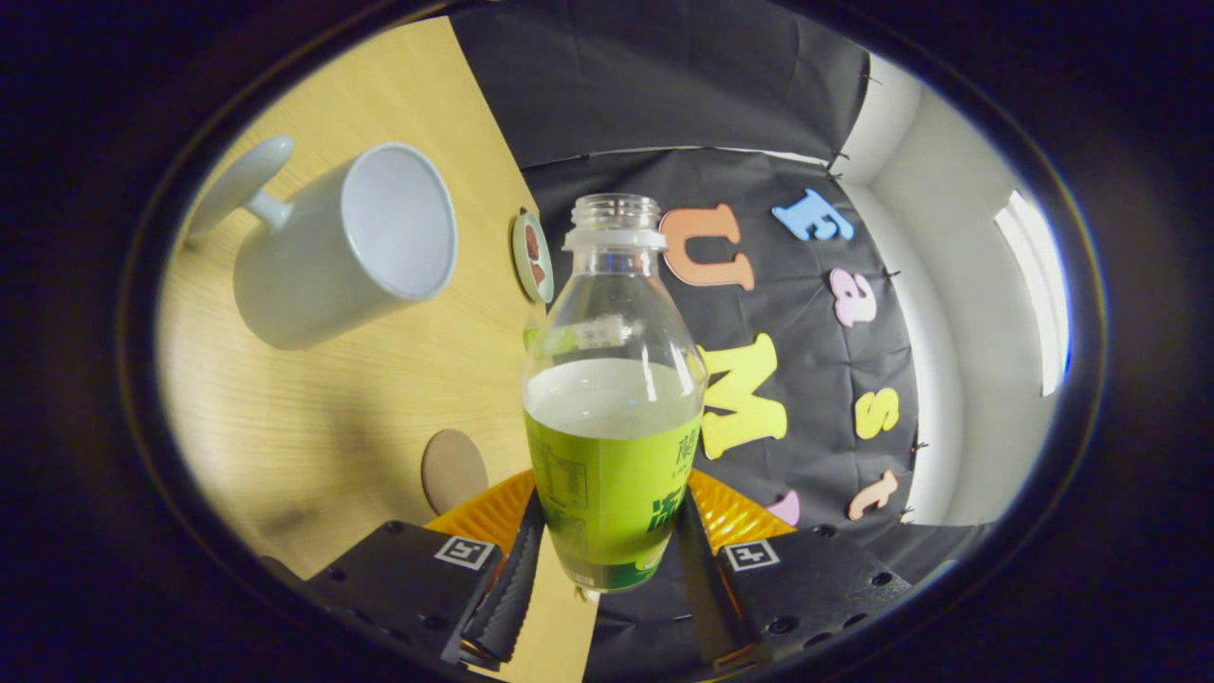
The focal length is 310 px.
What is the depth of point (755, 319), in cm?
81.6
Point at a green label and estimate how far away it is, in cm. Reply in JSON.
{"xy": [609, 480], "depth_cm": 8.3}
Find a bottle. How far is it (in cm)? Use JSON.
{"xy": [613, 366], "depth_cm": 8.3}
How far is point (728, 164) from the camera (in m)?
0.895
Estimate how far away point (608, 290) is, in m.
0.090
